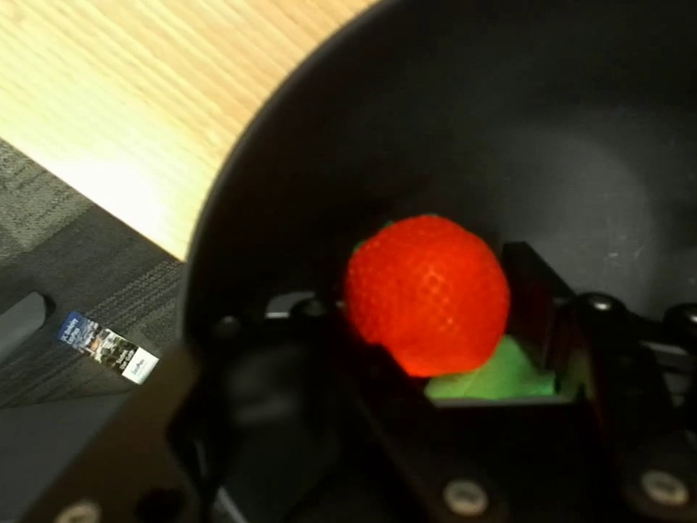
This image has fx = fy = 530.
Q: How far back from the lens is pixel (661, 170)? No need to be exact.
A: 6 inches
Q: Is pixel (595, 200) more remote from the camera than pixel (559, 452)? Write 1 for yes and 0 for no.
A: 1
Q: What's the range from the camera to the black bowl @ (580, 181)? No need to be exact.
A: 7 inches
Q: How far into the scene is pixel (423, 479), counting from the camera? No need to be exact.
A: 3 inches
